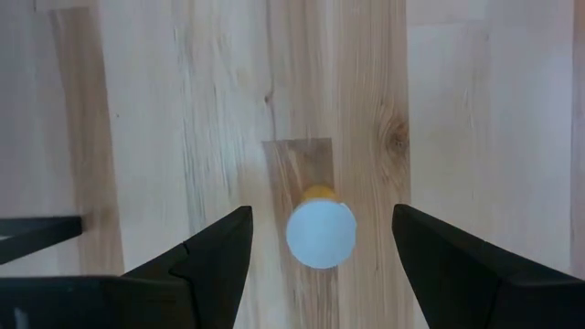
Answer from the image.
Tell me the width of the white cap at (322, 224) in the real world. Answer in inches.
1.0
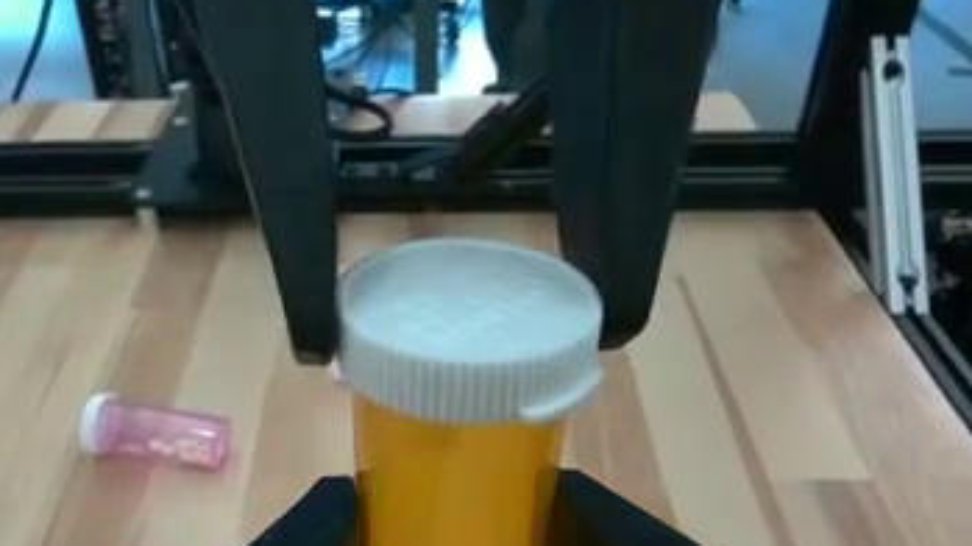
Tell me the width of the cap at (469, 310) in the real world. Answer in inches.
0.9
